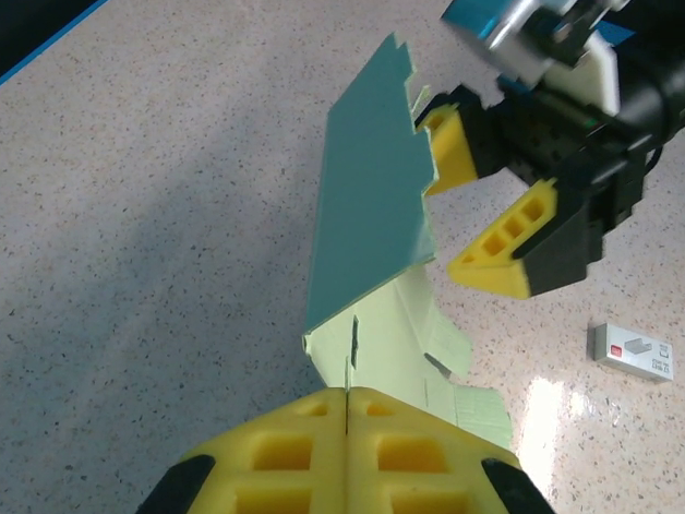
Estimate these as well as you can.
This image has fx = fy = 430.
What's the distance to pixel (304, 459) from the camera position? No need to be exact. Use a full sentence.
Answer:
Pixel (304, 459) is at a depth of 71 millimeters.
So how far away from us is pixel (561, 131) in this picture? No need to be exact. Use a full sentence.
Answer:
Pixel (561, 131) sits 205 millimeters from the camera.
Is pixel (122, 241) set back farther from the camera than pixel (578, 124)? (yes/no)
Answer:
yes
Of pixel (278, 348) and pixel (113, 131), is the latter farther from the camera? (yes/no)
Answer:
yes
How far does the camera sit from pixel (562, 455)? No need to be exact. Use a full sentence.
Answer:
The estimated depth of pixel (562, 455) from the camera is 306 millimeters.
What's the spatial distance between pixel (562, 455) and pixel (278, 348)? No need to be exact. Use a full sentence.
Answer:
The vector from pixel (562, 455) to pixel (278, 348) has a length of 221 millimeters.
